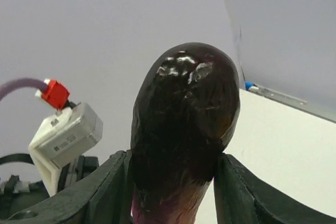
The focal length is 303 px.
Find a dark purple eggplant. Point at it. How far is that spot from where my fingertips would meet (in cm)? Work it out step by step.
Where the fingertips would meet: pixel (173, 159), depth ≈ 14.9 cm
Dark purple eggplant: pixel (185, 115), depth ≈ 11.4 cm
Ahead = object depth - fingertip depth = 11.4 - 14.9 = -3.5 cm
Right of the fingertips ≈ 0.5 cm
Down from the fingertips ≈ -2.1 cm
Total distance = sqrt(ahead^2 + right^2 + down^2) = sqrt((-3.5)^2 + 0.5^2 + (-2.1)^2) = 4.1 cm
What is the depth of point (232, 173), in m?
0.11
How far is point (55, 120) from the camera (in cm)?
21.6
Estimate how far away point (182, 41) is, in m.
0.76
